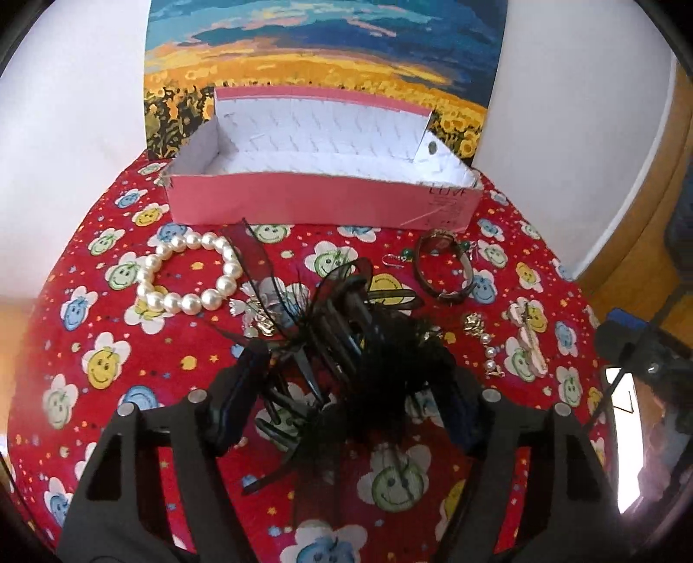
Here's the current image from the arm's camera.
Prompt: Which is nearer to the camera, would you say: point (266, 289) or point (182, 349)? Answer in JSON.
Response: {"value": "point (182, 349)"}

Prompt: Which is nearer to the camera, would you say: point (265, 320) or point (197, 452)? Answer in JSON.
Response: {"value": "point (197, 452)"}

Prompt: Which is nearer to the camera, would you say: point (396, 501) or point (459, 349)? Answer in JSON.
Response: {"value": "point (396, 501)"}

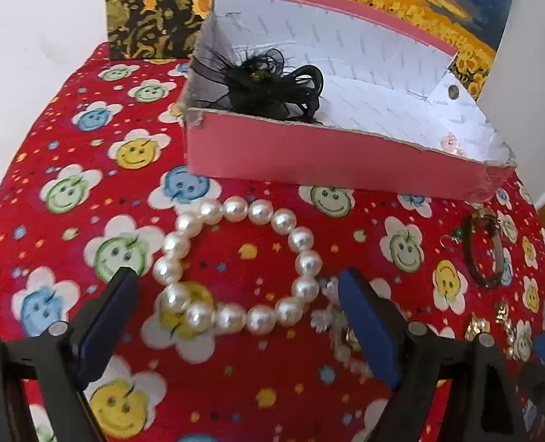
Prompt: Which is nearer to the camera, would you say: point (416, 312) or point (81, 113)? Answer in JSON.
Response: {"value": "point (416, 312)"}

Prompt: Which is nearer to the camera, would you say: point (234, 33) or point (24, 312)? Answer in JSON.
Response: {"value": "point (24, 312)"}

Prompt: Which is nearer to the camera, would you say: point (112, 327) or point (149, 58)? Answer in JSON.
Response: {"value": "point (112, 327)"}

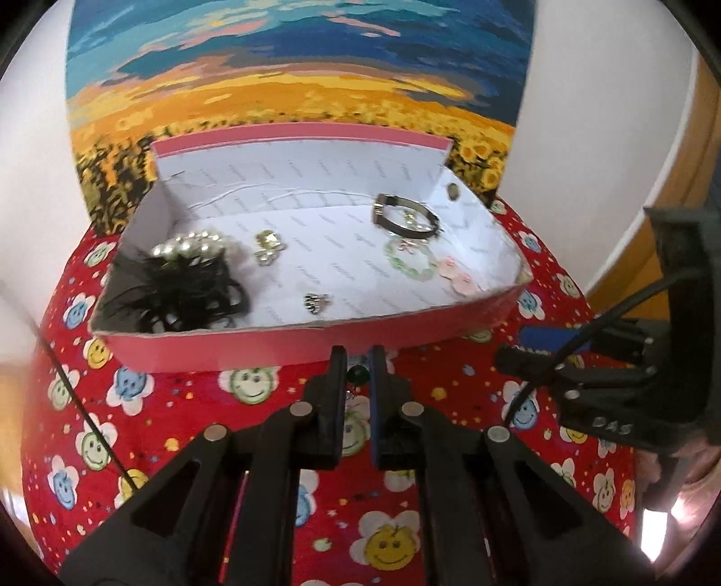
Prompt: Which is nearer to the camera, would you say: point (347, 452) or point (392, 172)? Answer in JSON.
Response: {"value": "point (347, 452)"}

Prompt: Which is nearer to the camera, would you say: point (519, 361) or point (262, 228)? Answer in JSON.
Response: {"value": "point (519, 361)"}

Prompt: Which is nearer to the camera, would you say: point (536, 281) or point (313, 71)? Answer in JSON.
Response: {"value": "point (313, 71)"}

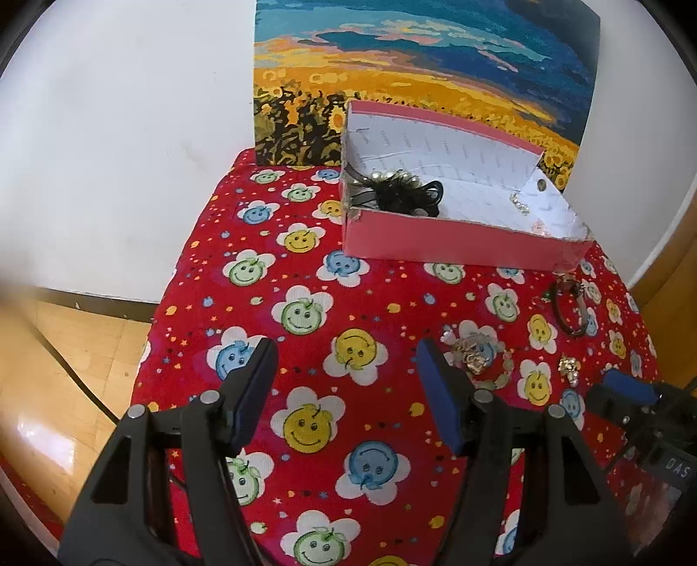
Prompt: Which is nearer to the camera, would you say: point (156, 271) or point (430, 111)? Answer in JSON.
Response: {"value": "point (430, 111)"}

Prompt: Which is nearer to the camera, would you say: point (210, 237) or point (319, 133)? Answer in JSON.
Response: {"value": "point (210, 237)"}

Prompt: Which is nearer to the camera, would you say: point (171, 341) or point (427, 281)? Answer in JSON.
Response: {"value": "point (171, 341)"}

